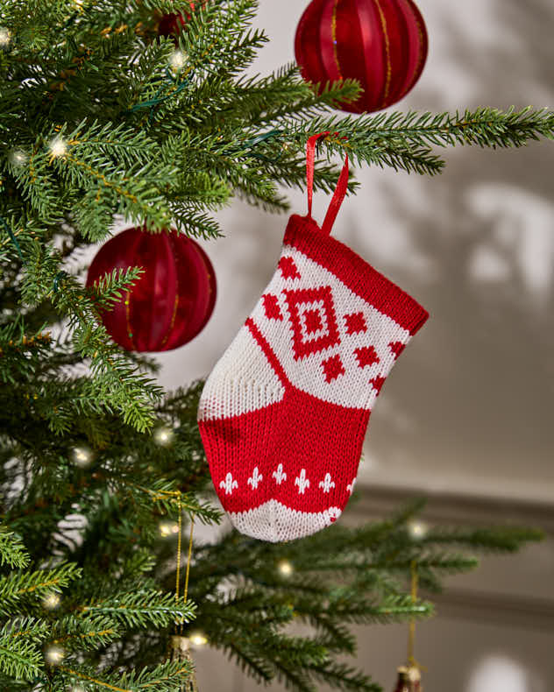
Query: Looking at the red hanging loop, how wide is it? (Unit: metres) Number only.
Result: 0.024
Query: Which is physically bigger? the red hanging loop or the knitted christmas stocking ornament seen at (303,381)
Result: knitted christmas stocking ornament
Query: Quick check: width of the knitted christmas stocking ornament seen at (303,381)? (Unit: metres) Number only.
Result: 0.093
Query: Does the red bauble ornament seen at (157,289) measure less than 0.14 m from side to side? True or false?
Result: True
